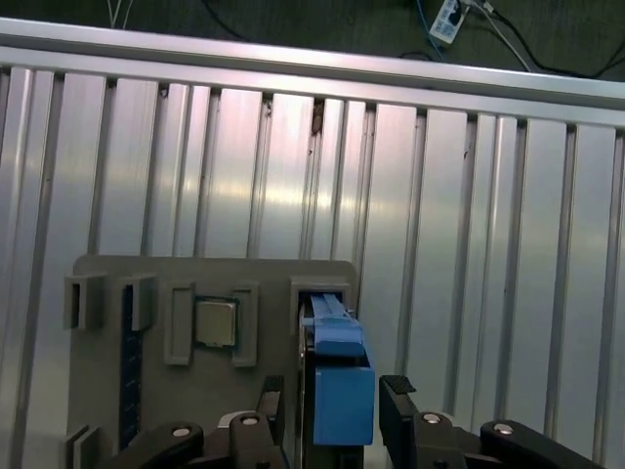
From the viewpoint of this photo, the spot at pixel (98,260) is 28.1 centimeters away.
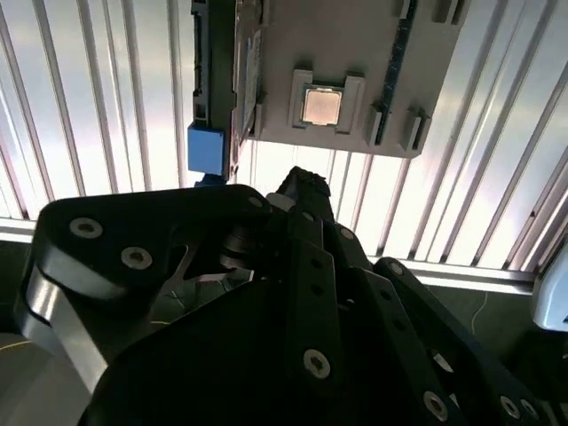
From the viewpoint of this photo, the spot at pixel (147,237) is 7.8 centimeters away.
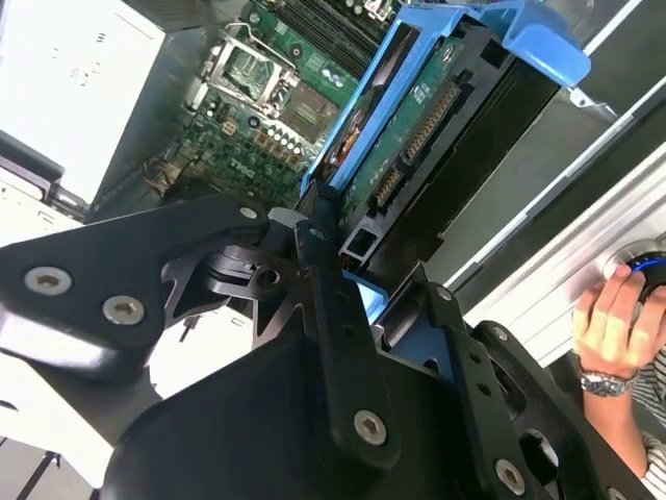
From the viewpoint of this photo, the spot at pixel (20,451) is 114.7 centimeters away.
